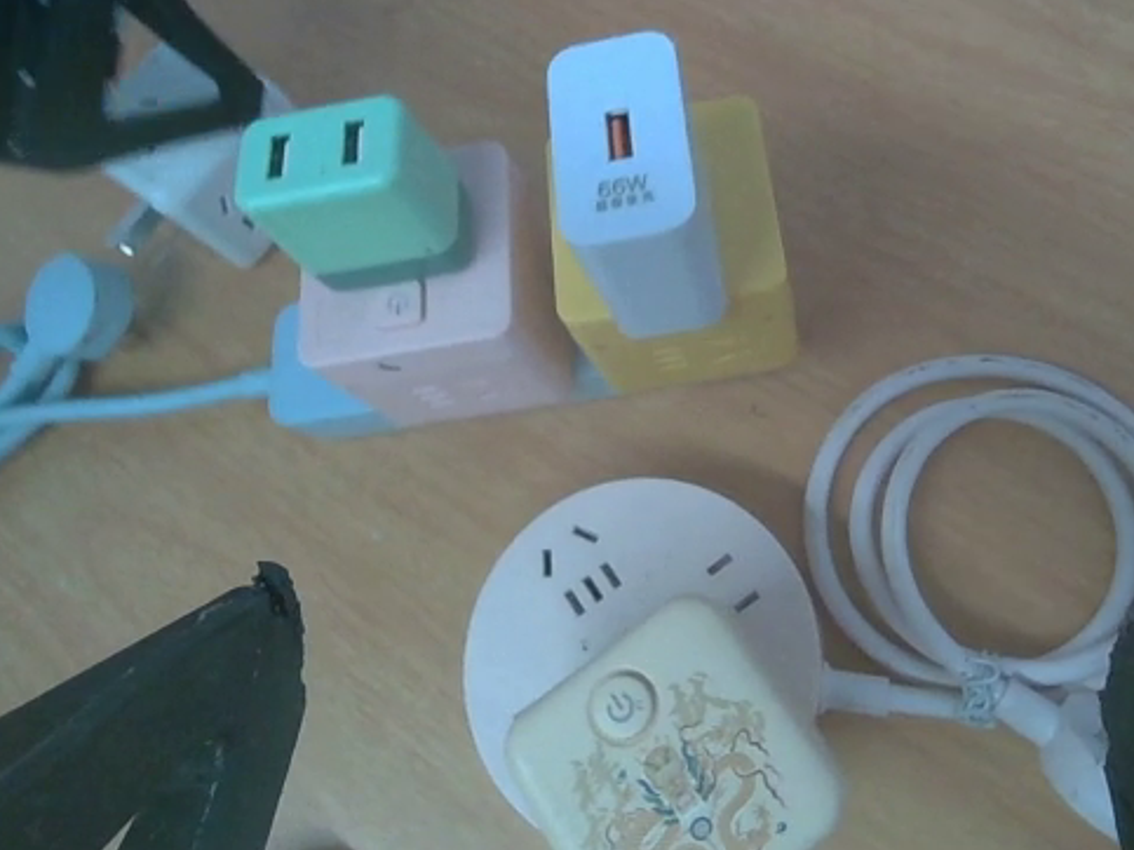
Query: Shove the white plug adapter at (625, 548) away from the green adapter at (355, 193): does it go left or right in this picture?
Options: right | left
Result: right
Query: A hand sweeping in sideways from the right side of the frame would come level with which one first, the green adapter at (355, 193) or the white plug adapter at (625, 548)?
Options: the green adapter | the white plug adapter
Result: the white plug adapter
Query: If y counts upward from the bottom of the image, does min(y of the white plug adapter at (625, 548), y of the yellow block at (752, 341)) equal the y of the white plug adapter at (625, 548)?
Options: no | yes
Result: yes
